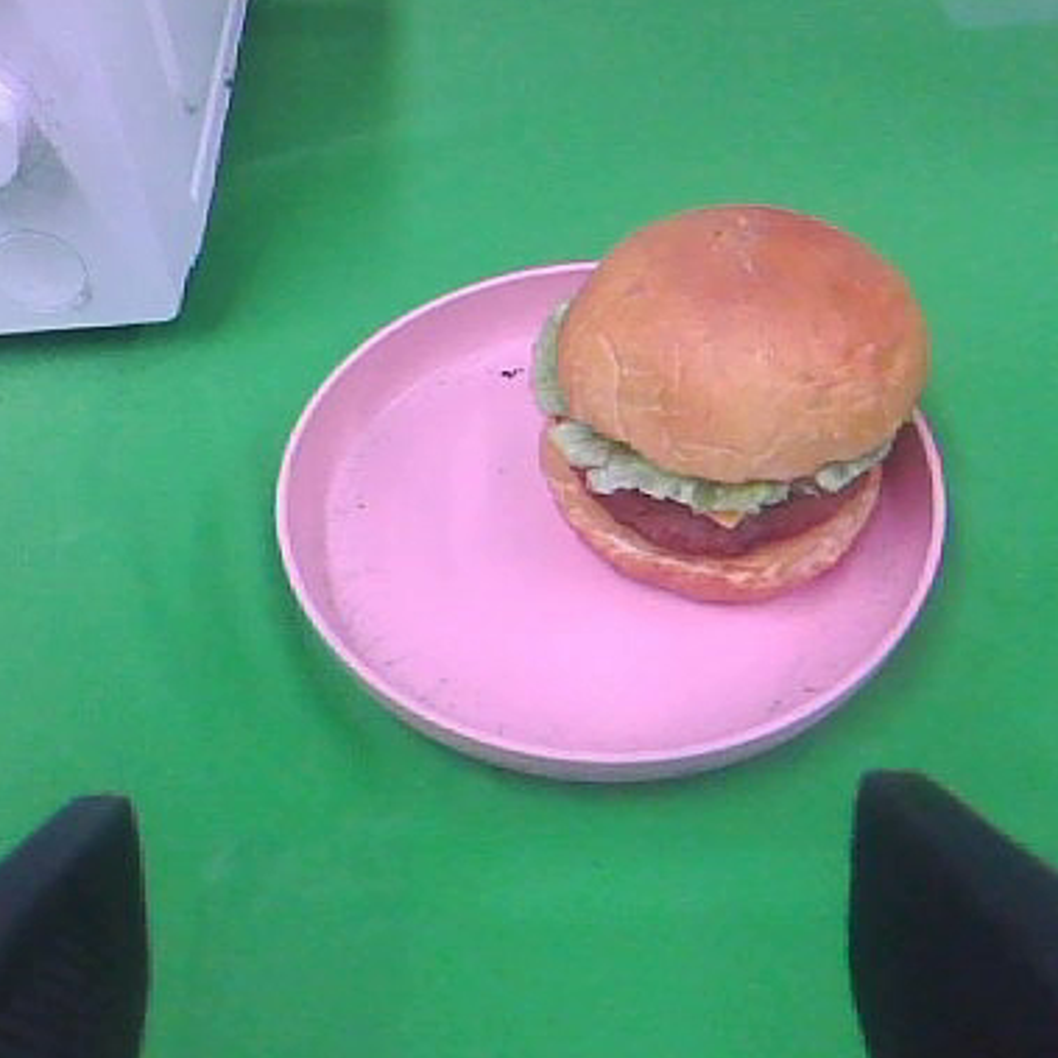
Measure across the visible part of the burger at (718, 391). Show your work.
Real size ≈ 11.4 cm
Edges: (642, 582), (790, 214)
Apparent size = √((790 - 642)² + (582 - 214)²) = 397 px
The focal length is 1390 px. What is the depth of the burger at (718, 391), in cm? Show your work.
Depth = focal length · real size / apparent size = 1390 · 11.4 / 397 = 39.9 cm
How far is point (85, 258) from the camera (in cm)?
49.9
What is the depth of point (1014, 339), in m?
0.513
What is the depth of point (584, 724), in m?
0.405
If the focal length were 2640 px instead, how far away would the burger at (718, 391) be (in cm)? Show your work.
Depth = focal length · real size / apparent size = 2640 · 11.4 / 397 = 75.8 cm
